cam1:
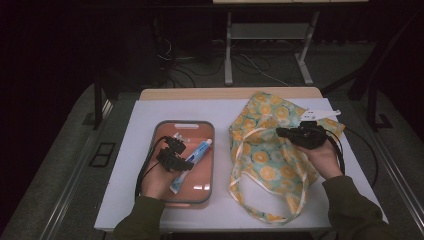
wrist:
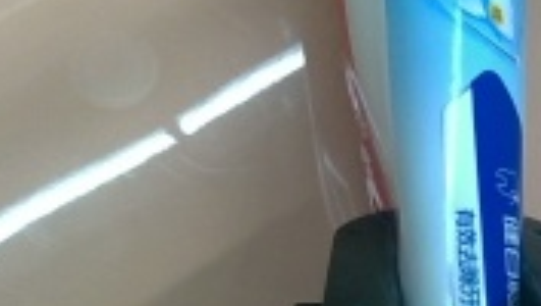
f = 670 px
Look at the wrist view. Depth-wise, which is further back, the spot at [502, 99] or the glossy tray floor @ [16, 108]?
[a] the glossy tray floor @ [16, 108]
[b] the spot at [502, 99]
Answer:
a
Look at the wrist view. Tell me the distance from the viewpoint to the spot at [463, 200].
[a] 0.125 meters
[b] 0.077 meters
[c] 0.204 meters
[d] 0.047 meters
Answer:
b
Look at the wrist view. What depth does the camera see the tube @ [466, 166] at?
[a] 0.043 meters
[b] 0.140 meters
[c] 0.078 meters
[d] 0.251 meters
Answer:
c
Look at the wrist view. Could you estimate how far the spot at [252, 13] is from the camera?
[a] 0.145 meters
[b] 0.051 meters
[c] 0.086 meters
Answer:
a
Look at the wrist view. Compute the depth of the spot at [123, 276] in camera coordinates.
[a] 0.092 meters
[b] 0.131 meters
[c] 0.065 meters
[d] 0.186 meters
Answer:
b
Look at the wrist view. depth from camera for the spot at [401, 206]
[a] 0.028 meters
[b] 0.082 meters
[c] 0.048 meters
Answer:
b
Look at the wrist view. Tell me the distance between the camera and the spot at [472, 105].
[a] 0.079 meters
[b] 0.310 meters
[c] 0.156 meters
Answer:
a
